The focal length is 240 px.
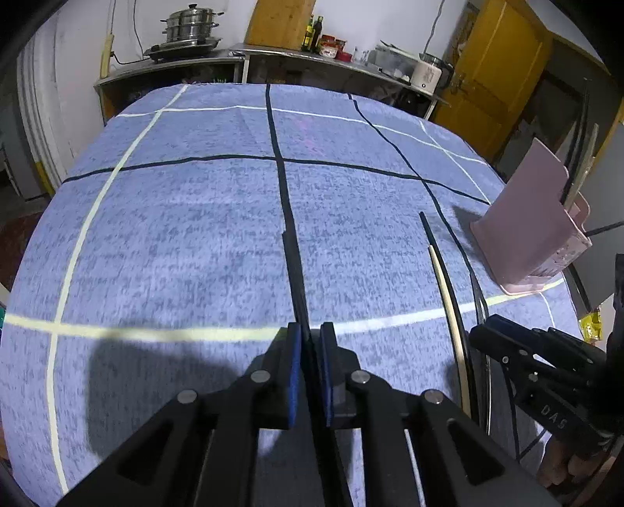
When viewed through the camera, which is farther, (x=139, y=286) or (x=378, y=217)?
(x=378, y=217)

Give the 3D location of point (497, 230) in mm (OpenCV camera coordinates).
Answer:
(202, -40, 197)

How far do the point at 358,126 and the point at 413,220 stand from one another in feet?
0.648

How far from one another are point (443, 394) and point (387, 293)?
0.310ft

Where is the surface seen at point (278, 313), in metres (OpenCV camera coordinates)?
(-0.017, 0.025, 0.130)

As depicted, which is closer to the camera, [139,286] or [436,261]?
[139,286]

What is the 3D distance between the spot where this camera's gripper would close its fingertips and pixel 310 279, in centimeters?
3.2

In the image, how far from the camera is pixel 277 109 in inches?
11.40

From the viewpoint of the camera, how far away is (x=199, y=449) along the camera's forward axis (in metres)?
0.051

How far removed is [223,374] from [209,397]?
0.037m

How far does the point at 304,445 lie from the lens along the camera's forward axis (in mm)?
94

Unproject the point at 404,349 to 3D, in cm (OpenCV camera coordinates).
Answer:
(5.9, 5.0, 13.4)

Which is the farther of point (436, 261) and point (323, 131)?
point (323, 131)

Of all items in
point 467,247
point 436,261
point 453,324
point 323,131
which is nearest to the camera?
point 453,324

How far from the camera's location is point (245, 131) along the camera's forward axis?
23.2cm

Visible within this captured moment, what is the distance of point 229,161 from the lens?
7.62 inches

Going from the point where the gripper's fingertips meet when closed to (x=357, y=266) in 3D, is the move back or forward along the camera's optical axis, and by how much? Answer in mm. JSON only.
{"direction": "forward", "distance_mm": 30}

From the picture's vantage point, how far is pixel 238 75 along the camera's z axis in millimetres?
767

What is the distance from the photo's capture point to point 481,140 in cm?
127.7

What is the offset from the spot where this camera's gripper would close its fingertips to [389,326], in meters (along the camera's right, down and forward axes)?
(0.050, 0.001, 0.010)

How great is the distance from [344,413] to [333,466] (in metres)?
0.058

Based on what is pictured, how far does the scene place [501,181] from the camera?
383 millimetres

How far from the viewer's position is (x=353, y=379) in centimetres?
7.7

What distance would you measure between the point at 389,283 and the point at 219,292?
4.35 inches

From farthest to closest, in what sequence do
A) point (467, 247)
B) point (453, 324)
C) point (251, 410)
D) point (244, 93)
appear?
point (244, 93), point (467, 247), point (453, 324), point (251, 410)

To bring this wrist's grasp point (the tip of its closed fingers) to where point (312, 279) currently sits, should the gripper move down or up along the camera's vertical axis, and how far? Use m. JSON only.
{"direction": "up", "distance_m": 0.028}

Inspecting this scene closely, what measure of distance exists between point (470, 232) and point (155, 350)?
0.983ft
